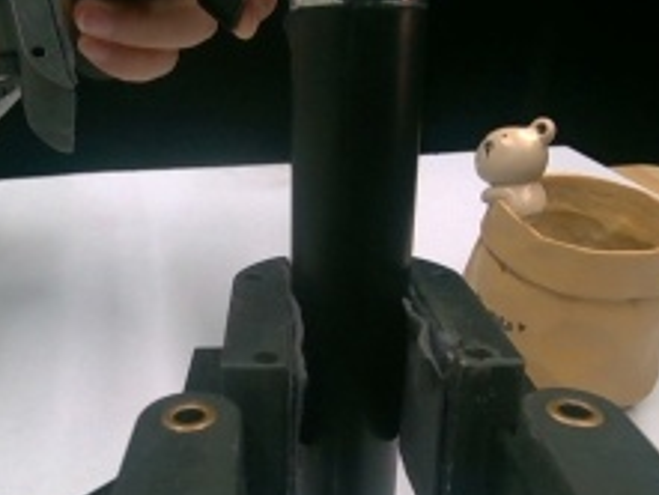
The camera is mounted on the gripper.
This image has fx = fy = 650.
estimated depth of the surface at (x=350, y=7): 7.9 centimetres
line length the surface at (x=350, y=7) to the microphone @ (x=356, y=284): 3.5 centimetres
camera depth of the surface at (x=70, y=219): 41.0 centimetres
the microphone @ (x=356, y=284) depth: 8.8 centimetres
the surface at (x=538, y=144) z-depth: 25.0 centimetres
